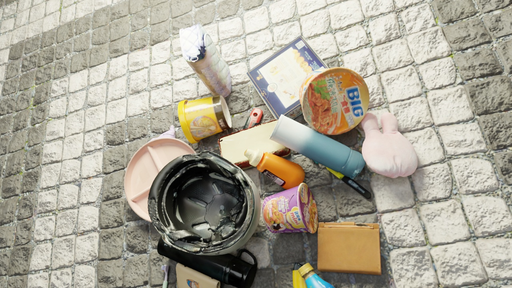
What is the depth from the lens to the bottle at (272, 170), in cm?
85.4
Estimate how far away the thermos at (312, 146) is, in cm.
83.0
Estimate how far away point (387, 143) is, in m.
0.783
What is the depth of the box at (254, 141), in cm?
90.9
